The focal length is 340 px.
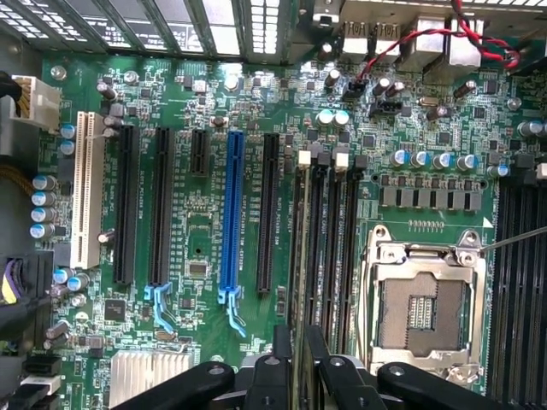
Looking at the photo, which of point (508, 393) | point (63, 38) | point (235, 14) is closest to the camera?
point (235, 14)

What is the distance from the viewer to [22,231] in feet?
0.62

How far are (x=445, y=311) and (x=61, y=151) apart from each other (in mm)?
248

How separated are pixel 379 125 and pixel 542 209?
0.11 metres

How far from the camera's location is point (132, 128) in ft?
0.62

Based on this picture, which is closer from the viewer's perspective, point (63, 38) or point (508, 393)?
point (63, 38)

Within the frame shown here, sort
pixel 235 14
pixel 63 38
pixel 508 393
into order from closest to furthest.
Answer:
pixel 235 14 < pixel 63 38 < pixel 508 393

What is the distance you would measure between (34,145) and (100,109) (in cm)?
4.4

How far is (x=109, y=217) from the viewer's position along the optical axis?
197 millimetres

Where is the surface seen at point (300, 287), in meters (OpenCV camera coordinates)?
(0.016, 0.047, 0.201)

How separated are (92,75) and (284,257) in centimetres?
15.6

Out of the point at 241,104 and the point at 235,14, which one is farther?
the point at 241,104

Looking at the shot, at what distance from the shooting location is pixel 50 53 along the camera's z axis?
195 mm

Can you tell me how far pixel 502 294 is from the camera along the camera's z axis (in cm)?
20.2

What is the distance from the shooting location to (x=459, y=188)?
20.4cm

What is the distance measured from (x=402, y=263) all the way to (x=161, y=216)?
144 millimetres

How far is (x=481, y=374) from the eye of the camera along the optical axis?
20.3cm

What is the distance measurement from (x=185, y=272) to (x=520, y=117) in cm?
22.5

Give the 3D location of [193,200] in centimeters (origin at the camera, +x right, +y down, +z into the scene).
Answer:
(-4.7, -0.5, 20.0)

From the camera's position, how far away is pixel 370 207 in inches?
7.98

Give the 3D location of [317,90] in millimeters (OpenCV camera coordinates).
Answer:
(27, -71, 201)

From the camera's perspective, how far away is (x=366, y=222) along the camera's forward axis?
20.3 cm
